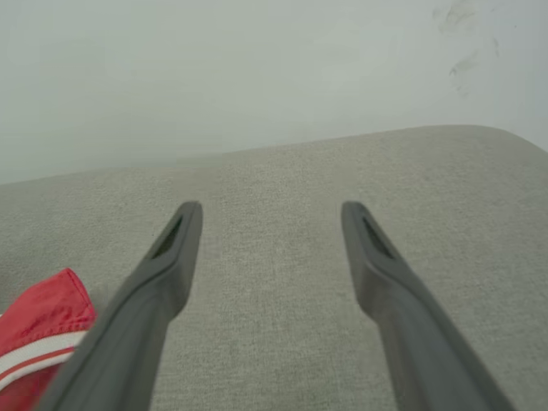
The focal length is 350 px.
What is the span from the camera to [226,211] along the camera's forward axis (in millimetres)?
335

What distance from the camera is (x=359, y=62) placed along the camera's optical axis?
576 millimetres

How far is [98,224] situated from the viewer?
34.1 cm

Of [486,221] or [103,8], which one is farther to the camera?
[103,8]

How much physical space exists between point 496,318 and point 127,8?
23.39 inches

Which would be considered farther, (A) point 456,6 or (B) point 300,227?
(A) point 456,6

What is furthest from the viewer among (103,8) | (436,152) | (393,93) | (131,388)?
(393,93)

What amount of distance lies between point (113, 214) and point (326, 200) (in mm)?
215

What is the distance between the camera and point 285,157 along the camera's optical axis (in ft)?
1.399

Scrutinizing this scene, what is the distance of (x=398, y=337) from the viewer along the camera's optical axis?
73 millimetres

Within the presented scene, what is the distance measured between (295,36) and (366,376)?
0.506 m

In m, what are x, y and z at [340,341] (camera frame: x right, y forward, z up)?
(0.041, 0.218, -0.084)

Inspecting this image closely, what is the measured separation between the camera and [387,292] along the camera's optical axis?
0.080 m

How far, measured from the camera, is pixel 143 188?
398 mm

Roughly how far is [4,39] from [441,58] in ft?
2.343

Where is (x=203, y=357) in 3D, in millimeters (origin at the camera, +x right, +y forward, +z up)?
(-43, 216, -93)

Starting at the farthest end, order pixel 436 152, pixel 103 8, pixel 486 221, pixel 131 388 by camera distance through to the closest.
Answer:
pixel 103 8
pixel 436 152
pixel 486 221
pixel 131 388

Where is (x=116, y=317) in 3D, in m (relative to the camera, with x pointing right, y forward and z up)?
(-0.032, 0.070, -0.023)

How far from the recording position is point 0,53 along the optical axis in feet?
1.739

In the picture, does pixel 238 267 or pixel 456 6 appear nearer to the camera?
pixel 238 267

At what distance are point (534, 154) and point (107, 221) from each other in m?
0.475

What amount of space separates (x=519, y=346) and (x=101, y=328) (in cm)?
23.6

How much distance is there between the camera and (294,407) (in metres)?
0.190
